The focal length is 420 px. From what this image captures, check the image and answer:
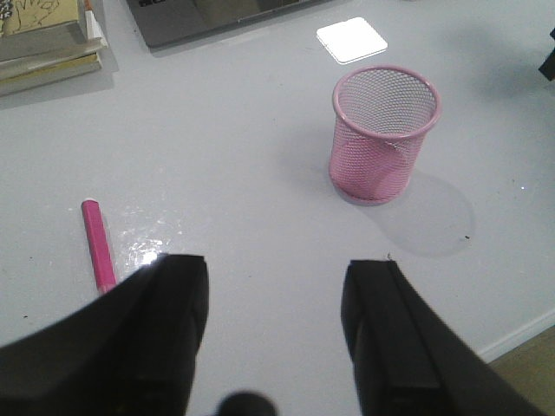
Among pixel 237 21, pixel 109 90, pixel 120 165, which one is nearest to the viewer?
pixel 120 165

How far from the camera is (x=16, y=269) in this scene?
38.1 centimetres

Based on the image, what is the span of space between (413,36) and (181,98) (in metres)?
0.312

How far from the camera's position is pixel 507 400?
0.218ft

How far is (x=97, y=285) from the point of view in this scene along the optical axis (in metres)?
0.360

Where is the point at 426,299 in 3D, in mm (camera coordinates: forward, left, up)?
(357, -124, -92)

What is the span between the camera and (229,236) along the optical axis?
395 millimetres

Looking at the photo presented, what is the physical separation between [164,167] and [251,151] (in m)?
0.092

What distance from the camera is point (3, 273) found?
14.92 inches

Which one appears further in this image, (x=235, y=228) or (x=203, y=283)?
(x=235, y=228)

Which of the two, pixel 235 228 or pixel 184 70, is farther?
pixel 184 70

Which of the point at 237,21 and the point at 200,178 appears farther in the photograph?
the point at 237,21

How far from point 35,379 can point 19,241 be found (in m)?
0.392

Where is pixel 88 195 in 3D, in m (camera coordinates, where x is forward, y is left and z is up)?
(0.426, 0.189, -0.007)

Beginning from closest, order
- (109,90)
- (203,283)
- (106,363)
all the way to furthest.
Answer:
(106,363) < (203,283) < (109,90)

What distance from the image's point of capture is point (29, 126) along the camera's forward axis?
1.585ft

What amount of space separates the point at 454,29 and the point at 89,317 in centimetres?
60.5

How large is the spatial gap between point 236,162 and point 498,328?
0.280 m

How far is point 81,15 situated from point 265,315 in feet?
1.351

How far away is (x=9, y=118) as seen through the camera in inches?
19.33

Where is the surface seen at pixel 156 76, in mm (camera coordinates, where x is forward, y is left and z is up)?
(528, 150, 139)

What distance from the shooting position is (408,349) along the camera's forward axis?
8.0cm

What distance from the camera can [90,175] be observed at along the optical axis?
0.441 meters
